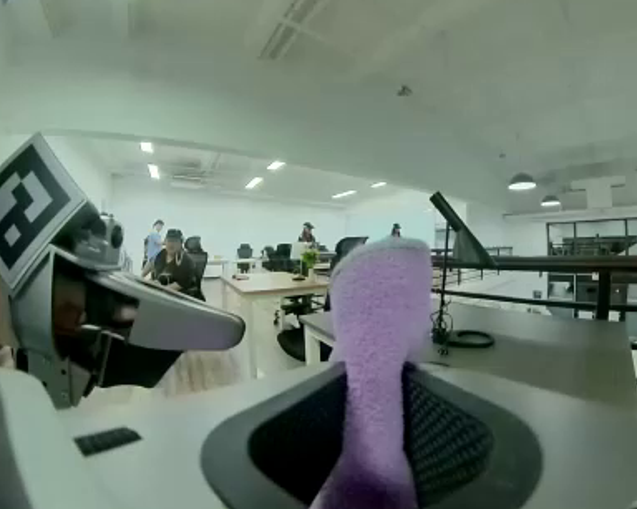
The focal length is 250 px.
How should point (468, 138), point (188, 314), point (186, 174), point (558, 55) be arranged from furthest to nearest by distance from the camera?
point (186, 174)
point (468, 138)
point (558, 55)
point (188, 314)

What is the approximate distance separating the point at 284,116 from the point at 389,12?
167.6 cm

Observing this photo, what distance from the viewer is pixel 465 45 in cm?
204.3

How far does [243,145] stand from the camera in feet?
8.691

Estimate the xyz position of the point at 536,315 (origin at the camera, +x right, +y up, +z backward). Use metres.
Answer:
(0.945, -0.298, -0.831)

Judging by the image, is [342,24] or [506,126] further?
[506,126]

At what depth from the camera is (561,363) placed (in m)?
0.436

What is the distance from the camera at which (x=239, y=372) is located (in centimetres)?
213.0

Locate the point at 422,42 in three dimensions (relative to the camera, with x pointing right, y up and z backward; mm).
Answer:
(1100, 2521, -2181)

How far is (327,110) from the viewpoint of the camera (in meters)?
2.985

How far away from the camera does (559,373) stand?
398 mm

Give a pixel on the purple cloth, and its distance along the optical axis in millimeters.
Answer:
(379, 314), 97 millimeters

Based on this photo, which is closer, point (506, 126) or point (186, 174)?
point (506, 126)

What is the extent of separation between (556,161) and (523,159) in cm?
78.6

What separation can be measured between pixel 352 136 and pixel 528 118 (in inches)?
119.25

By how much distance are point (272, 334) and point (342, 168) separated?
2367mm

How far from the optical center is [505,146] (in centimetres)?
372.9

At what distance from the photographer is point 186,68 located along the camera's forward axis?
2.255m
